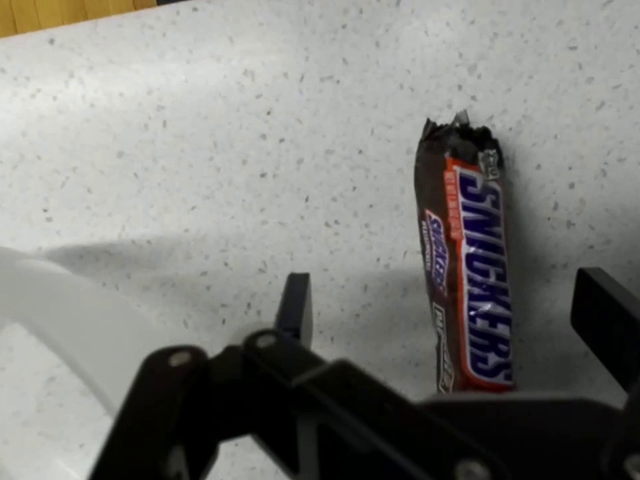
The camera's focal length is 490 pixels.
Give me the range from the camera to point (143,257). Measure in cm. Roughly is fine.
22 cm.
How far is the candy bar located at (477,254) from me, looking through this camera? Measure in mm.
162 mm.
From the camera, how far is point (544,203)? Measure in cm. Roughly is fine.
18 cm.
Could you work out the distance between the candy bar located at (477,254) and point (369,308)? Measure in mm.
58 mm.
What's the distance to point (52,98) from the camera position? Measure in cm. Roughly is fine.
22 cm.
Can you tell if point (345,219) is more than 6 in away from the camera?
Yes.
